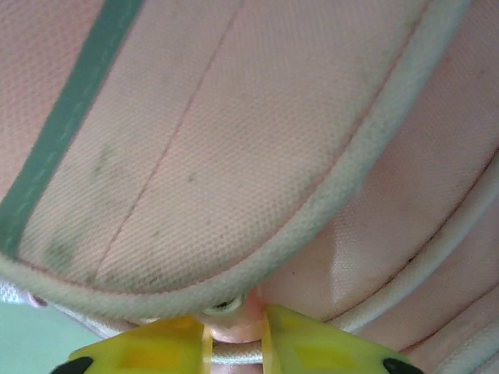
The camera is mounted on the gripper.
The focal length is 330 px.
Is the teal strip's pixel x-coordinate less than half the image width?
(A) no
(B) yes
B
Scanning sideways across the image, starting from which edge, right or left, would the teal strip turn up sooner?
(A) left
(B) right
A
